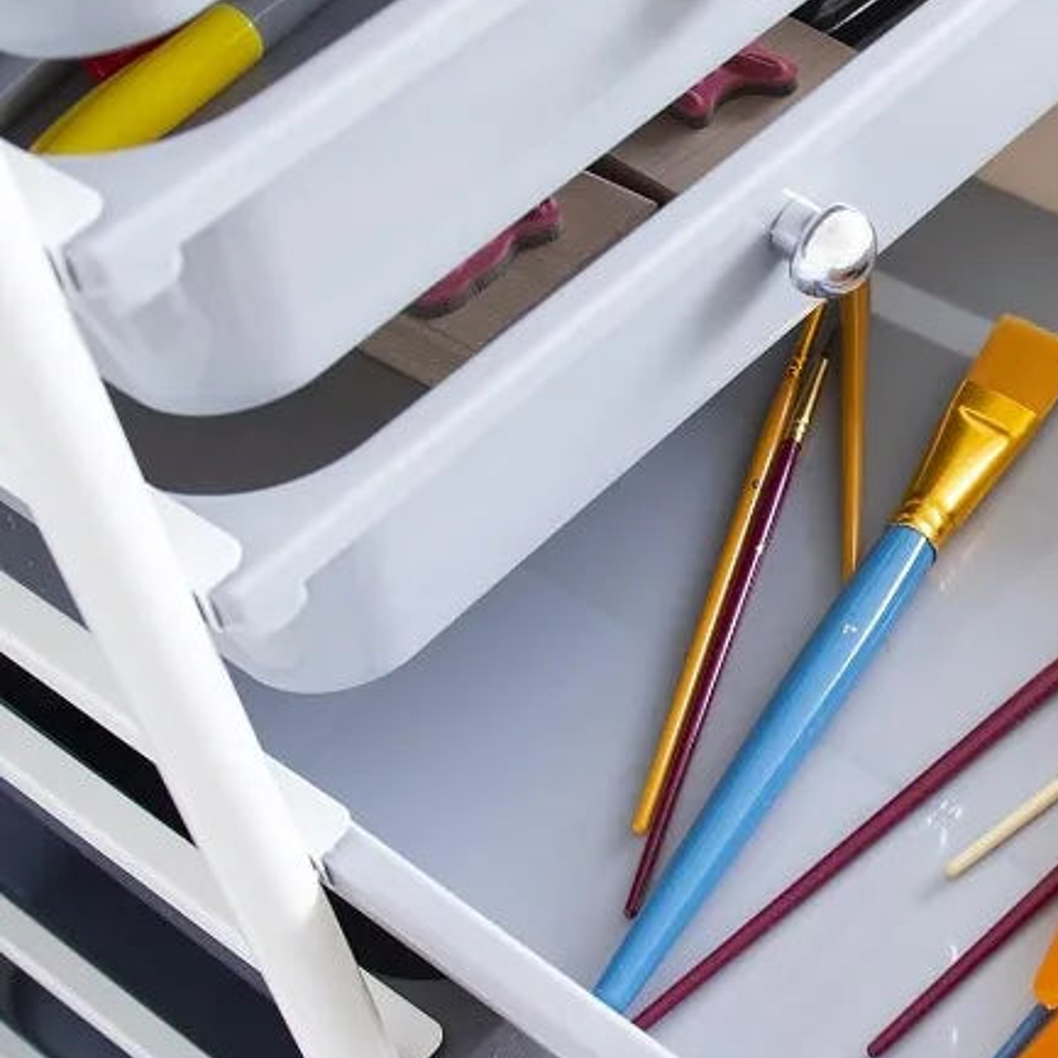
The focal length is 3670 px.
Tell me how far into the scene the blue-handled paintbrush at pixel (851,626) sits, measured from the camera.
Its depth is about 907 millimeters.
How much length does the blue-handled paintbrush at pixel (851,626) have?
Roughly 199 millimeters at its longest.
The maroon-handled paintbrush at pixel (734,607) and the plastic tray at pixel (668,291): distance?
Roughly 140 millimeters.
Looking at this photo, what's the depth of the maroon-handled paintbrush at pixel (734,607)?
Roughly 920 millimeters.
